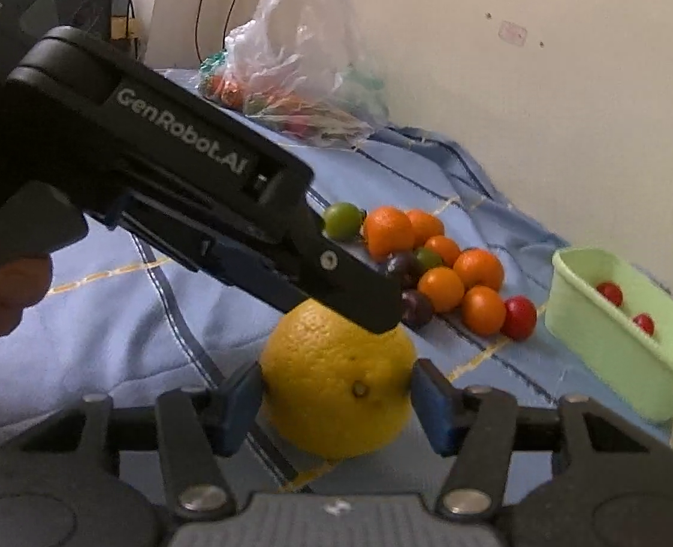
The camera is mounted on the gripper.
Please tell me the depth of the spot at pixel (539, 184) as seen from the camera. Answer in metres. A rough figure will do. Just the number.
0.50
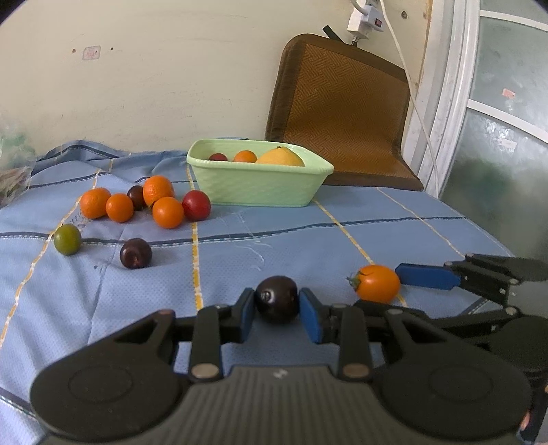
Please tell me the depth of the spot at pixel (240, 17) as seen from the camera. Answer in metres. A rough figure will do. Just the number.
0.33
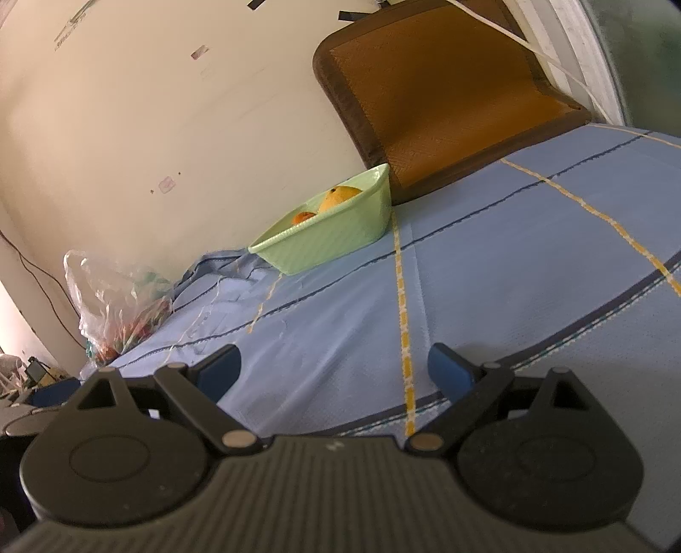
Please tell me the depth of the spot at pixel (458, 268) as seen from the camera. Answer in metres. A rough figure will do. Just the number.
0.21
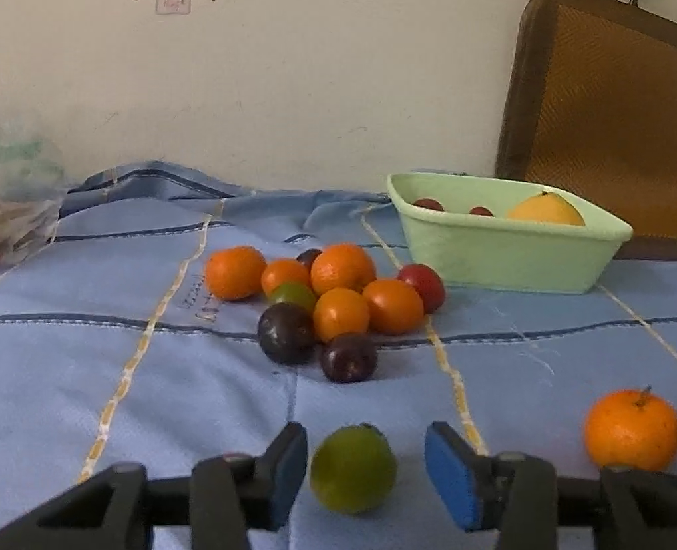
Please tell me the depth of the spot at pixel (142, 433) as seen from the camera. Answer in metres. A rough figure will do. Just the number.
0.19
